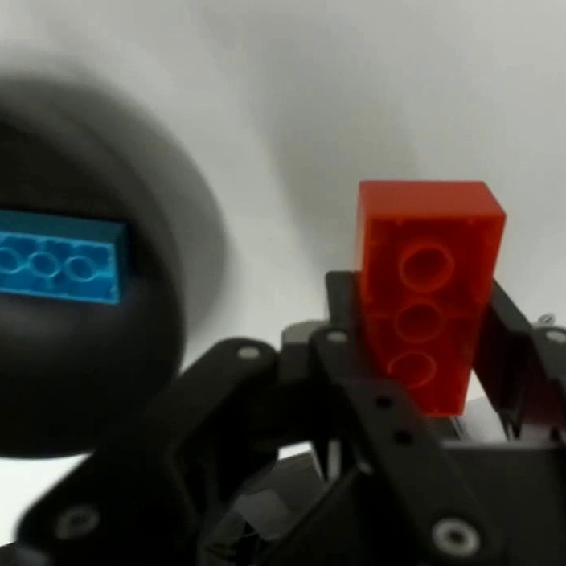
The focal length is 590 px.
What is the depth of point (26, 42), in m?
0.227
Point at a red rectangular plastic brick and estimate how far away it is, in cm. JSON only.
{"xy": [429, 296], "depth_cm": 14.8}
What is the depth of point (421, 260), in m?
0.145
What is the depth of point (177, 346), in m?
0.223
